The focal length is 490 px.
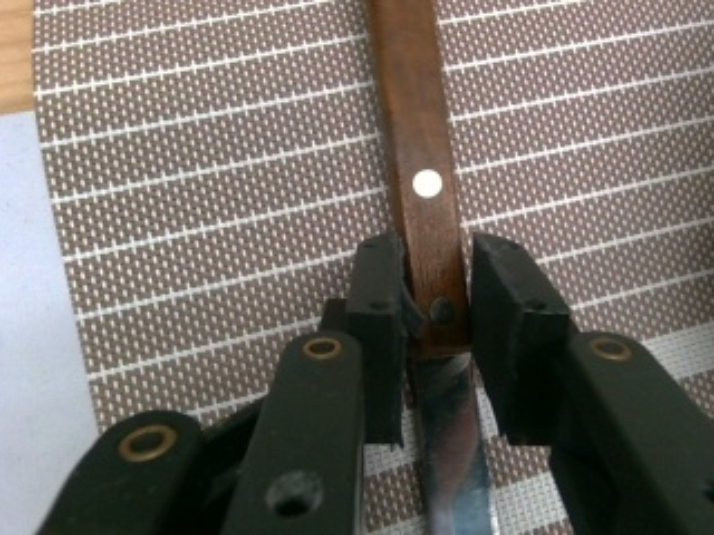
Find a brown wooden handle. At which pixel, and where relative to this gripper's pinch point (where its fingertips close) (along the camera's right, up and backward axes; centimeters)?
(420, 168), offset (-0.4, 2.2, 1.2)

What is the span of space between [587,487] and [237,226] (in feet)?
0.281

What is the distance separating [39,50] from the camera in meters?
0.118

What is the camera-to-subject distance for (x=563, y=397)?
0.235 feet

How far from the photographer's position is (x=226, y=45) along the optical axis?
4.66 inches

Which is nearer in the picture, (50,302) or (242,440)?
(242,440)

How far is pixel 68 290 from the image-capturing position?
0.109 m

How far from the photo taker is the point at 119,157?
4.44 inches

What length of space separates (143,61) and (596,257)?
119mm

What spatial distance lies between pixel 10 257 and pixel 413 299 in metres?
0.088

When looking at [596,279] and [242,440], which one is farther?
[596,279]

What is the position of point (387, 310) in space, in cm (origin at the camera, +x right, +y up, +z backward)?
(0.5, -0.7, -7.3)

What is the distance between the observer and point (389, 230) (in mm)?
108

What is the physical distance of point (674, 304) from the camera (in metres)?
0.116

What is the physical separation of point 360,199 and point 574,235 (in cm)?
5.4

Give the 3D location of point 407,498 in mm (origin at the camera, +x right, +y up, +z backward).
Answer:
(11, -48, -101)

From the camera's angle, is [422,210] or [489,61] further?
[489,61]

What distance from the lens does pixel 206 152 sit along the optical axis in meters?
0.114
